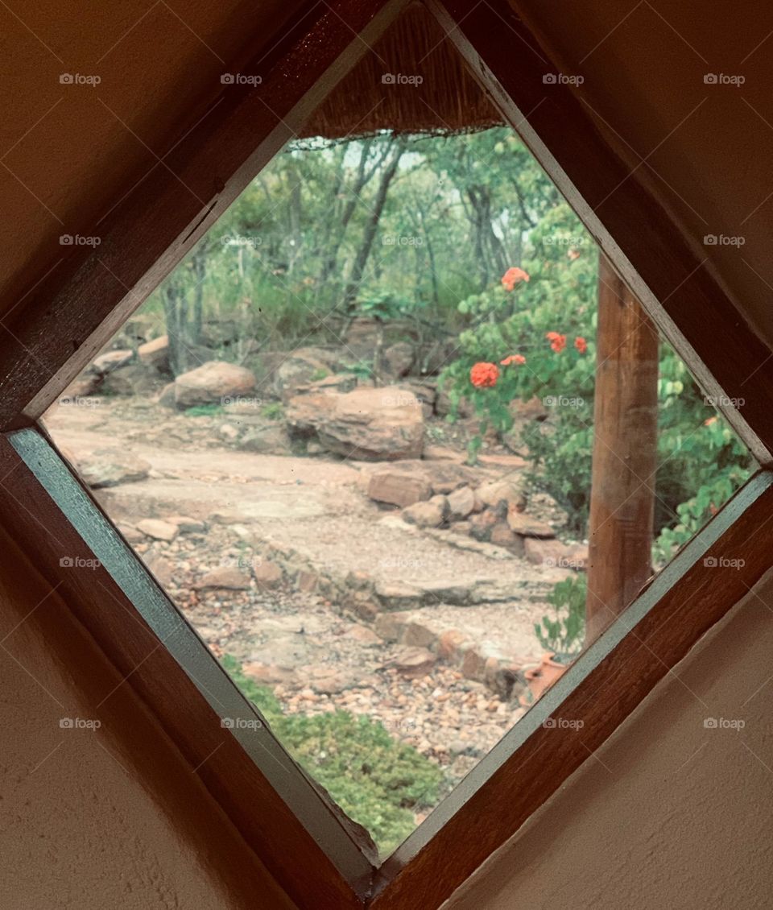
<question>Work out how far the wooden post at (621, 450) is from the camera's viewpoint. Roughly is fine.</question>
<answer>4.1 meters.</answer>
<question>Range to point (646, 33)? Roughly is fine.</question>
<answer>2.6 meters.</answer>
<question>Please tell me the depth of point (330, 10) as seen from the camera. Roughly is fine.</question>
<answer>2.6 meters.</answer>
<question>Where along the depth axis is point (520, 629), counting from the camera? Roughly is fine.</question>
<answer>5.8 meters.</answer>
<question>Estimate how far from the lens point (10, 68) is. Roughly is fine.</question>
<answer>2.6 meters.</answer>
